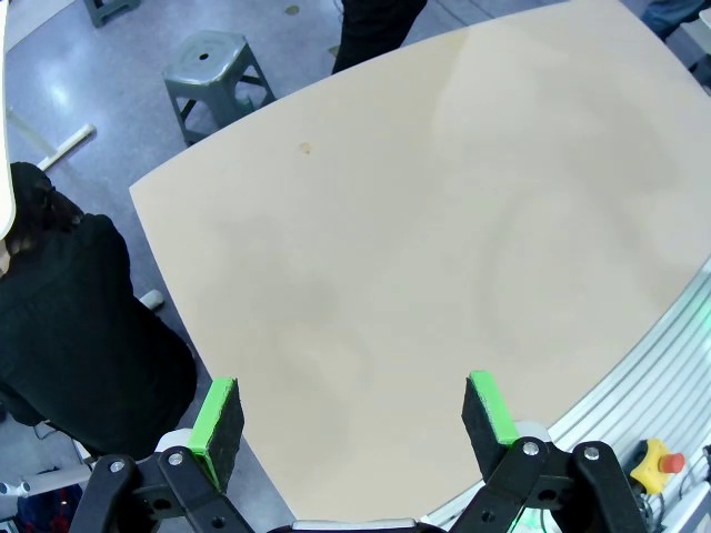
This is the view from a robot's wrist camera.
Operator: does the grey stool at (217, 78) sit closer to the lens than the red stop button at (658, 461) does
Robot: Nope
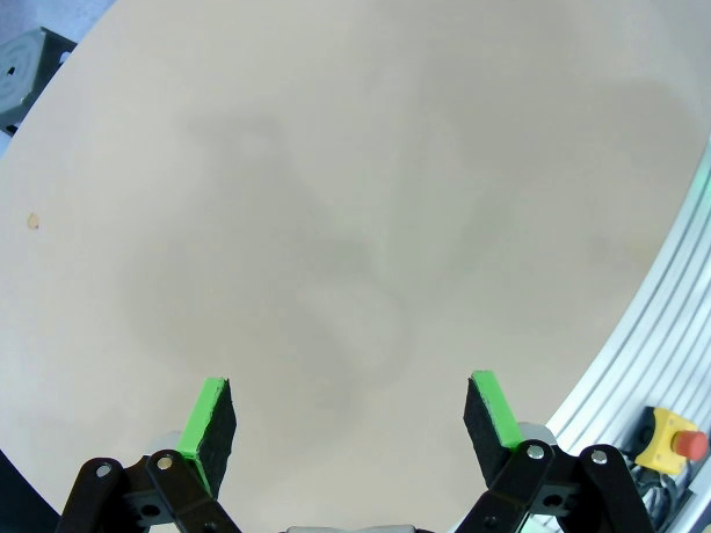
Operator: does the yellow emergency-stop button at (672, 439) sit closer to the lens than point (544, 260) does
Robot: Nope
